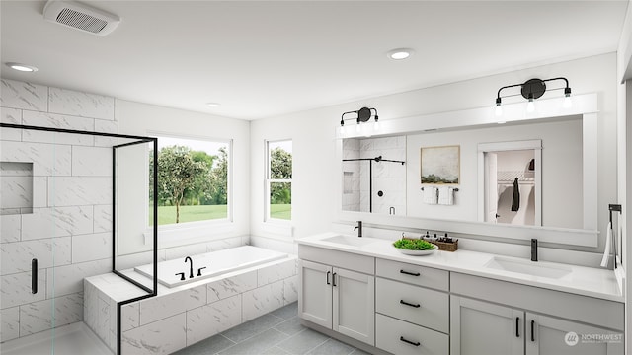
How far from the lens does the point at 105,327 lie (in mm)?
2814

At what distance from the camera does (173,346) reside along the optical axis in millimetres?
2988

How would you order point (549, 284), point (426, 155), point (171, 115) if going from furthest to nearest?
point (171, 115) > point (426, 155) > point (549, 284)

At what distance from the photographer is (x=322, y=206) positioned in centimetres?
407

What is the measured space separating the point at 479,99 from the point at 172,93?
3.00 metres

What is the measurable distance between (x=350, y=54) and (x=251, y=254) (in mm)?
3101

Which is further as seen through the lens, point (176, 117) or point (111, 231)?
point (176, 117)

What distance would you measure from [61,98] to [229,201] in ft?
7.61

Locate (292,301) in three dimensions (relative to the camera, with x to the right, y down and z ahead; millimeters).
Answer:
(-290, 1546, 4094)

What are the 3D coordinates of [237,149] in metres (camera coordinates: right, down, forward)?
(-1.17, -0.42, 4.88)

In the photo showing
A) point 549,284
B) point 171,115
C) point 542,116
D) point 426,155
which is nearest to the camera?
point 549,284

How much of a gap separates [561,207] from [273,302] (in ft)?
9.84

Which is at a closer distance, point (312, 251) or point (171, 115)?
point (312, 251)

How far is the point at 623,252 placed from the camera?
5.95ft

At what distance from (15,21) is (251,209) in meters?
3.52

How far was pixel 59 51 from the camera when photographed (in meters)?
2.33

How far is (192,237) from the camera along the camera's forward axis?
4297 millimetres

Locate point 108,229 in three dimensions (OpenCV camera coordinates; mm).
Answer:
(-2000, 499, 3156)

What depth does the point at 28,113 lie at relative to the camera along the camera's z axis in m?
3.06

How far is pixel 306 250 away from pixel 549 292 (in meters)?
2.05

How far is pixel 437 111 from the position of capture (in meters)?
3.10

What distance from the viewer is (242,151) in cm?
494

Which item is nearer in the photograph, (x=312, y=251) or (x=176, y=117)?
(x=312, y=251)
